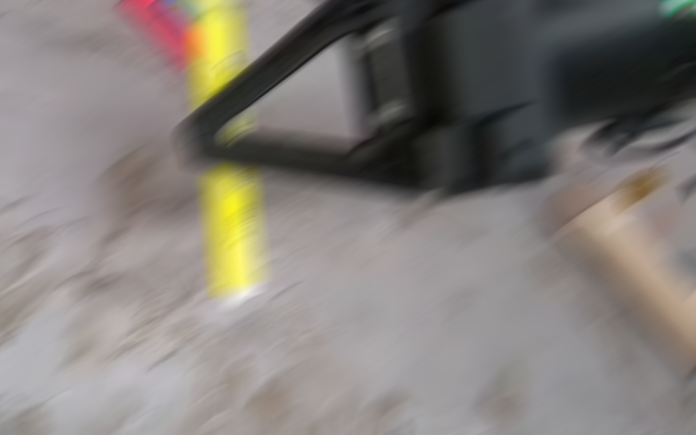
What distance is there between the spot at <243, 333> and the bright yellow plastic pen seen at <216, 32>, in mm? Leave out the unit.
151
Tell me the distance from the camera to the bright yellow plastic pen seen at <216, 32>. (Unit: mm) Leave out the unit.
212
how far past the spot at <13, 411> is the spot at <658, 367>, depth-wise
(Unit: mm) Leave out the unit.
344
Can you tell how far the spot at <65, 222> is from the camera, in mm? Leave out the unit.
279
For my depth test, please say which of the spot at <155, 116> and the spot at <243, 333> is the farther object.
spot at <155, 116>
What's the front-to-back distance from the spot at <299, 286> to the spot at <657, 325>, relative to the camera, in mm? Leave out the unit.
227
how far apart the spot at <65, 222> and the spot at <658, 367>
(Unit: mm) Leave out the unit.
465
